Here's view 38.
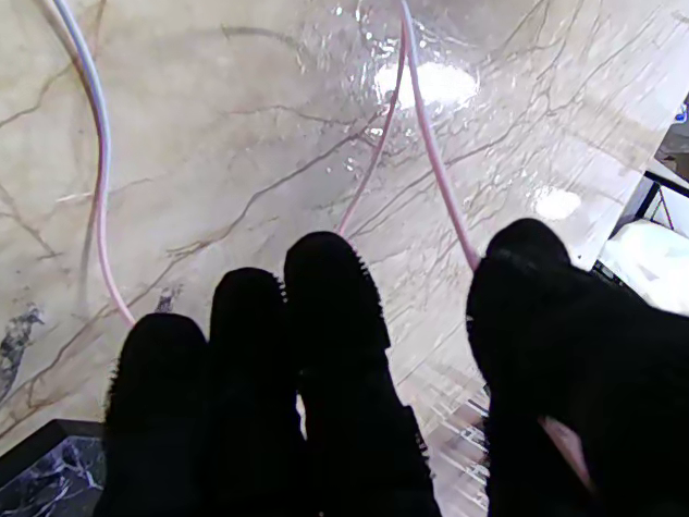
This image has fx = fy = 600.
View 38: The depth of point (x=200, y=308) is 25 cm.
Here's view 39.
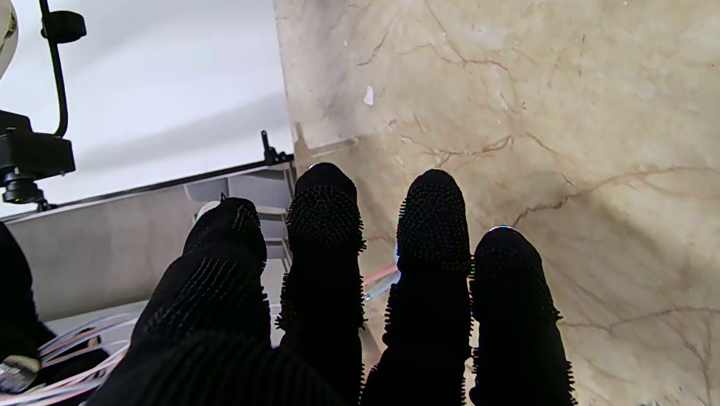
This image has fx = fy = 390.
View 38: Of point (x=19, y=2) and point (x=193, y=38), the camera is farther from point (x=193, y=38).
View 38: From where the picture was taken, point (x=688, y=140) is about 202 cm away.
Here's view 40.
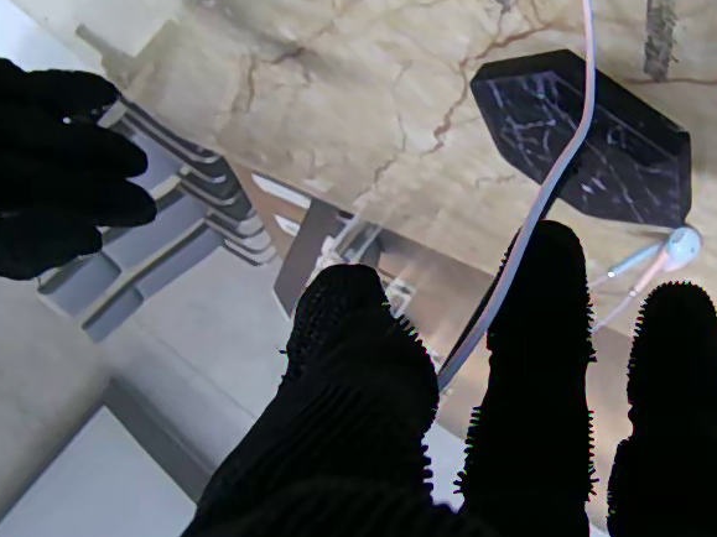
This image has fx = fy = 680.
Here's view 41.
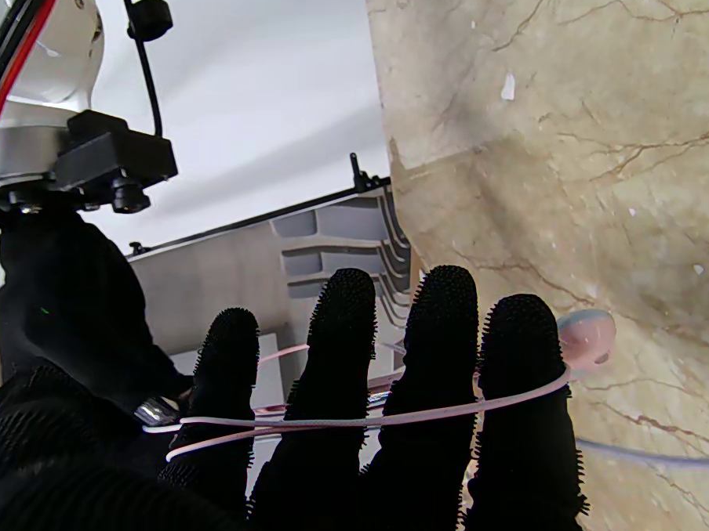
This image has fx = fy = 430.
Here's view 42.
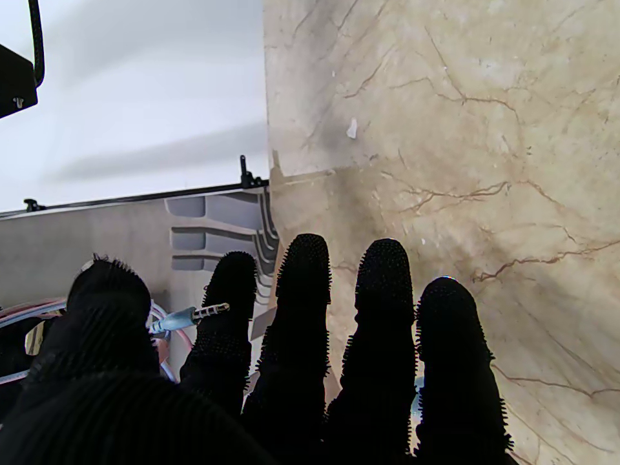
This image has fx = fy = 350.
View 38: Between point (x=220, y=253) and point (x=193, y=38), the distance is 9 cm.
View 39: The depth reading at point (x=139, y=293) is 77 cm.
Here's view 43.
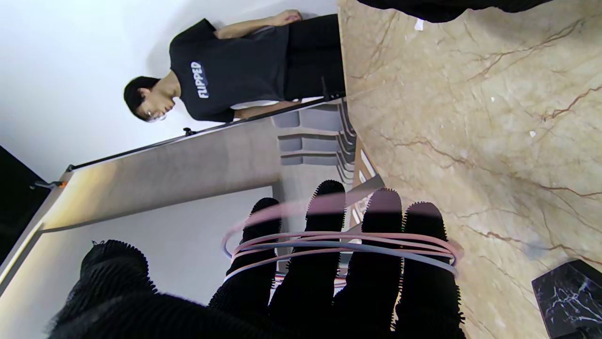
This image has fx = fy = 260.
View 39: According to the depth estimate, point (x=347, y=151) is 51 cm from the camera.
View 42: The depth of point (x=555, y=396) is 19 cm.
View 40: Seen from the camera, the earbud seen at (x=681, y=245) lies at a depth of 28 cm.
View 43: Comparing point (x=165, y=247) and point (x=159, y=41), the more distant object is point (x=159, y=41).
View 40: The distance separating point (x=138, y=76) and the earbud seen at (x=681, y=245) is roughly 62 cm.
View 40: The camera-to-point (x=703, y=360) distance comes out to 11 cm.
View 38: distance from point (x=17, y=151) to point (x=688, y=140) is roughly 229 cm
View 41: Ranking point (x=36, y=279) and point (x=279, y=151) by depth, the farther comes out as point (x=279, y=151).
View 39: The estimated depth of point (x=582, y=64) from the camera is 18 cm.
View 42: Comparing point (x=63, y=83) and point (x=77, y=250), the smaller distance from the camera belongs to point (x=77, y=250).
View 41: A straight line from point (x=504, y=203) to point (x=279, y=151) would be 126 cm long.
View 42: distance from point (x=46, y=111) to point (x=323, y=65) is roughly 137 cm
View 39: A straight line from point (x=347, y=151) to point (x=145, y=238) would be 60 cm long.
